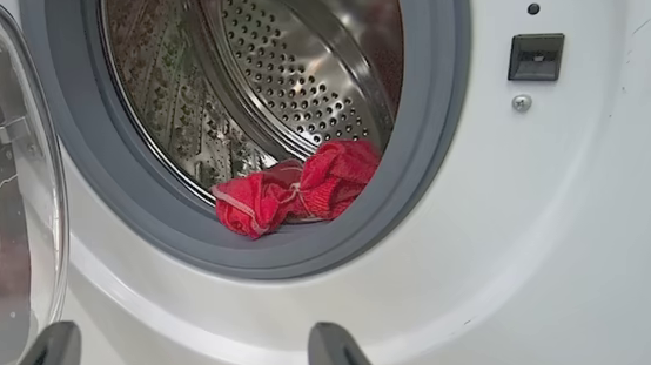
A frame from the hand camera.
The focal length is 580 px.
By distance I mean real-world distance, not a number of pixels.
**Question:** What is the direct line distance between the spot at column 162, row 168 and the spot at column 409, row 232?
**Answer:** 269 mm

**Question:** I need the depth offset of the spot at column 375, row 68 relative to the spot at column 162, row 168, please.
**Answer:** 196 mm

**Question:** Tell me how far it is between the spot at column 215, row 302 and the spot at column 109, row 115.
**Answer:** 202 mm

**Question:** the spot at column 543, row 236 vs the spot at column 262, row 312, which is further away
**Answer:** the spot at column 262, row 312

